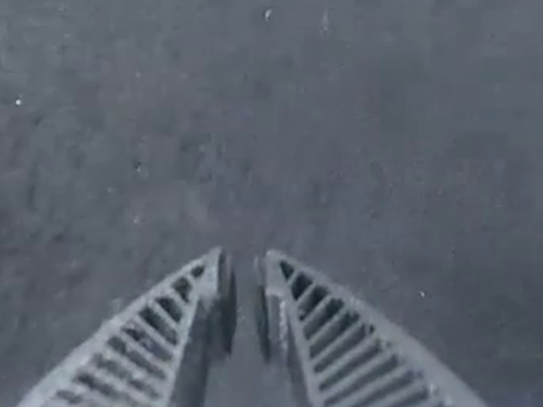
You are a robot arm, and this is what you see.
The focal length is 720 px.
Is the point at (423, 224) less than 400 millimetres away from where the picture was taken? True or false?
true
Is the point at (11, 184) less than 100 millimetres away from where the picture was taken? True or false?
false
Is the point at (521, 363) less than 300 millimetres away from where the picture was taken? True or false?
true
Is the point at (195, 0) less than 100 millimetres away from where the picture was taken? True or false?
false
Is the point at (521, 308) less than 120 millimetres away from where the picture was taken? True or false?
false
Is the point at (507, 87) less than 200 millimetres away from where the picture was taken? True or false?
false
